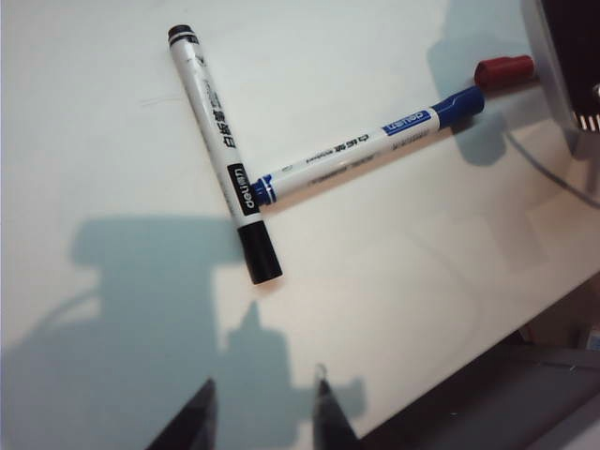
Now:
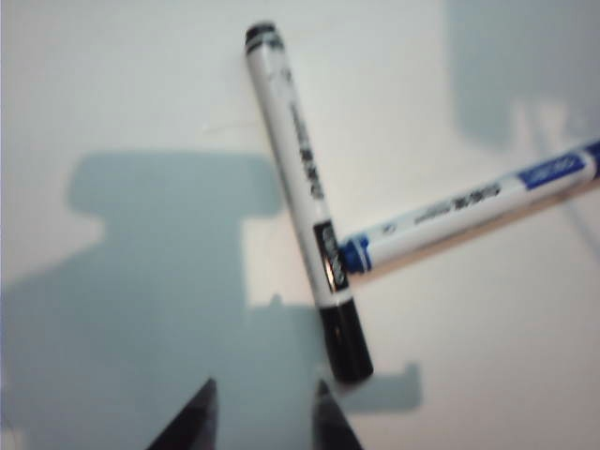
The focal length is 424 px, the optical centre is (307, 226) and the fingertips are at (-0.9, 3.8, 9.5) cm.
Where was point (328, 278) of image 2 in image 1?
[241, 205]
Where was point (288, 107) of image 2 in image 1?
[202, 82]
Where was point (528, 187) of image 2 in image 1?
[389, 134]
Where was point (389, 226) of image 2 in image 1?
[287, 166]
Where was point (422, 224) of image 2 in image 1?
[311, 164]
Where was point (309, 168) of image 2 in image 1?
[222, 125]
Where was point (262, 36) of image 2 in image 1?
[181, 33]
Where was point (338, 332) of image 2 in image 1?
[252, 245]
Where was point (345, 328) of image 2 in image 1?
[258, 242]
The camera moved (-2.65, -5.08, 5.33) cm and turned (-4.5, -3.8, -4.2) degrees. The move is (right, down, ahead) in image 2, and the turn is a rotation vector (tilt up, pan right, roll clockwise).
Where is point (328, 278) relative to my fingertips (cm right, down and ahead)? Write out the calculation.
Same point in image 1: (241, 205)
Lens distortion: small
Corrected for the turn = (241, 205) rotated by (4.5, 3.8, 4.2) degrees = (272, 168)
Parallax in y = 168 - 278 = -110 px
Pixels from centre = 168 - 226 = -58 px
Depth = (focal length * move down - pixels from centre * move ahead) / parallax = (424 * (-5.08) - (-58) * 5.33) / (-110) = (-2153.92 - (-309.14)) / (-110) = -1844.78 / (-110) = 16.8 cm
Right of the camera = (x - centre x) * depth / focal length = (328 - 307) * 16.8 / 424 = 0.8 cm
Down from the camera = (y - centre y) * depth / focal length = (278 - 226) * 16.8 / 424 = 2.1 cm
Offset = (right, down, depth) - fingertips = (0.8, 2.1, 16.8) - (-0.9, 3.8, 9.5) = (1.7, -1.7, 7.3) cm
Would closing now pinch that exact spot? no
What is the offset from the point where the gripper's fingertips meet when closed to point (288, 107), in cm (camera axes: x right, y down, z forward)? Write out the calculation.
Same point in image 1: (202, 82)
Lens distortion: small
Corrected for the turn = (202, 82) rotated by (4.5, 3.8, 4.2) degrees = (241, 40)
Parallax in y = 40 - 107 = -67 px
Pixels from centre = 40 - 226 = -186 px
Depth = (focal length * move down - pixels from centre * move ahead) / parallax = (424 * (-5.08) - (-186) * 5.33) / (-67) = (-2153.92 - (-991.38)) / (-67) = -1162.54 / (-67) = 17.4 cm
Right of the camera = (x - centre x) * depth / focal length = (288 - 307) * 17.4 / 424 = -0.8 cm
Down from the camera = (y - centre y) * depth / focal length = (107 - 226) * 17.4 / 424 = -4.9 cm
Offset = (right, down, depth) - fingertips = (-0.8, -4.9, 17.4) - (-0.9, 3.8, 9.5) = (0.1, -8.7, 7.9) cm
Would closing now pinch that exact spot? no
